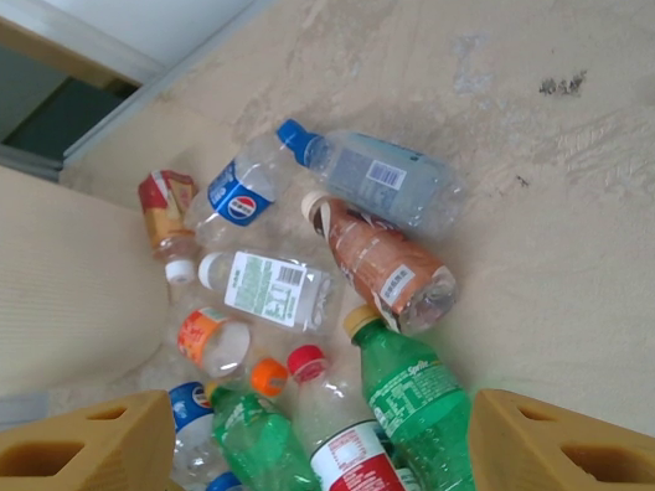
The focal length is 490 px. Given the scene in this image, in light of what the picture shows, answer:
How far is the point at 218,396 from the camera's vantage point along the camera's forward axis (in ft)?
1.523

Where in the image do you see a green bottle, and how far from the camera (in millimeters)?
(421,419), 314 millimeters

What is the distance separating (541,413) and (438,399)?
247 mm

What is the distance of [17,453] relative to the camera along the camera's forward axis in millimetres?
70

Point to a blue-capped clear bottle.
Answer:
[377,171]

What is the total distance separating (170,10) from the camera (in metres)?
0.695

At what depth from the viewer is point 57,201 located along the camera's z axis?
0.535 metres

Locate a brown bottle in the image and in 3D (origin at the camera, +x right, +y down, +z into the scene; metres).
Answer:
(391, 270), at (0.044, 0.018, 0.340)

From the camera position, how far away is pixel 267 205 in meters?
0.496

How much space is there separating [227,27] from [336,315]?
41.7cm

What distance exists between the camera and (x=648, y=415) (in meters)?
0.290

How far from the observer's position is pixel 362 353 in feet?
1.213

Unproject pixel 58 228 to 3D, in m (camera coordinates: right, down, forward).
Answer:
(-0.286, -0.018, 0.512)

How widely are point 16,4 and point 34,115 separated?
292.7 cm

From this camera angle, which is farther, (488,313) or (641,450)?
(488,313)

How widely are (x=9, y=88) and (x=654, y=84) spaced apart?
3.398m

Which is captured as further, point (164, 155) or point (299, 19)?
point (164, 155)

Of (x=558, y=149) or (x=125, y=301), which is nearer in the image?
(x=558, y=149)

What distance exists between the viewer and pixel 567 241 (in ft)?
1.091

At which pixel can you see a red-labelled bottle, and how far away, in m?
(352, 469), 0.329 m

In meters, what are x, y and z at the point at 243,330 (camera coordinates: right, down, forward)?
(-0.082, 0.083, 0.479)
